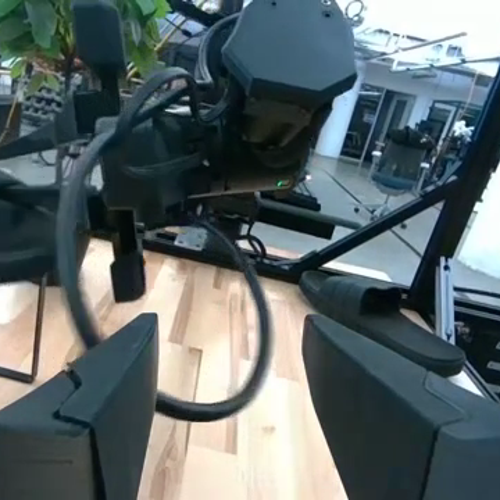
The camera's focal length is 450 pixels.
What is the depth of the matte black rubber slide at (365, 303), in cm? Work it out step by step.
Physical size ~ 26.0 cm
Edges: (304, 272), (464, 355)
Size in pixels = sqrt((464 - 304)**2 + (355 - 272)**2) = 180 px
Distance from the camera = focal length * physical size / size in pixels = 450 * 26.0 / 180 = 65.0 cm
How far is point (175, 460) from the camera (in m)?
0.368
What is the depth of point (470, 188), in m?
0.687
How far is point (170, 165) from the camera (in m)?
0.233
